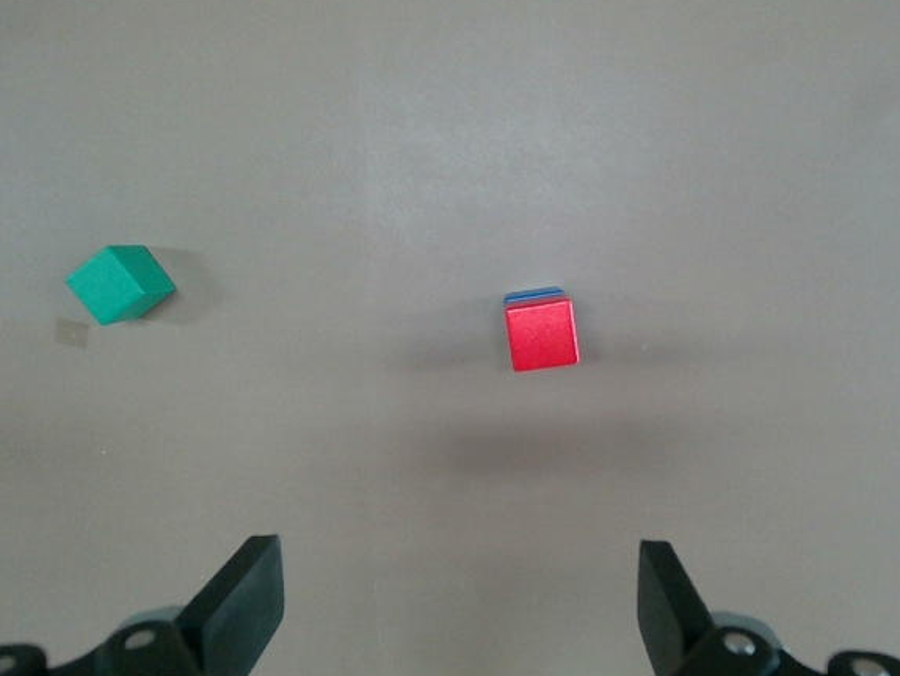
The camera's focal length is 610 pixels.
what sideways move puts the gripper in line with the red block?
Right by 1.6 inches.
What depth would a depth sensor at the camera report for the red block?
Around 18.1 inches.
